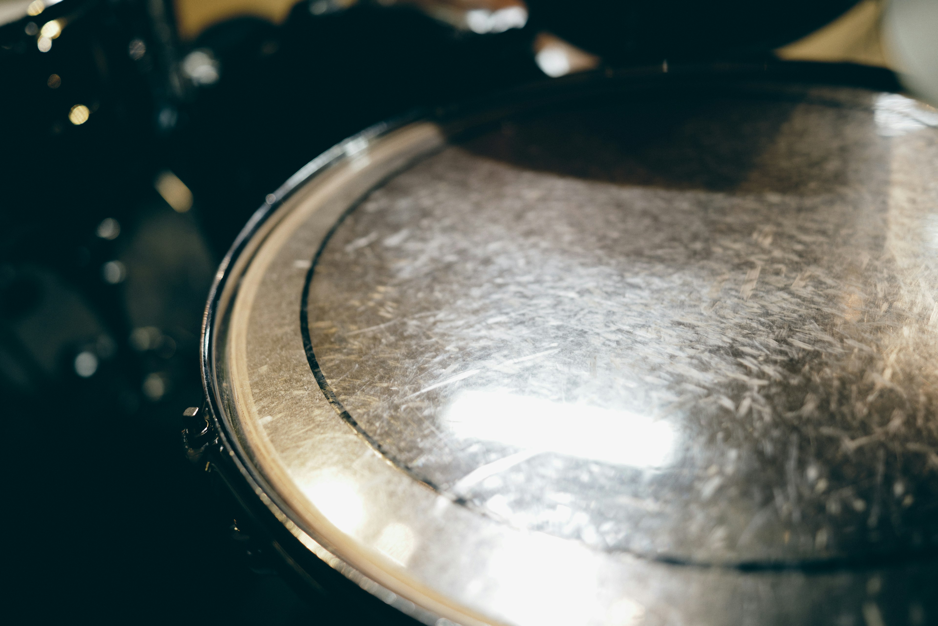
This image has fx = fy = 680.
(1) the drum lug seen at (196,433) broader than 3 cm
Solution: No.
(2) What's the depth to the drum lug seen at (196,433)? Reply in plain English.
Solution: Approximately 33.6 cm.
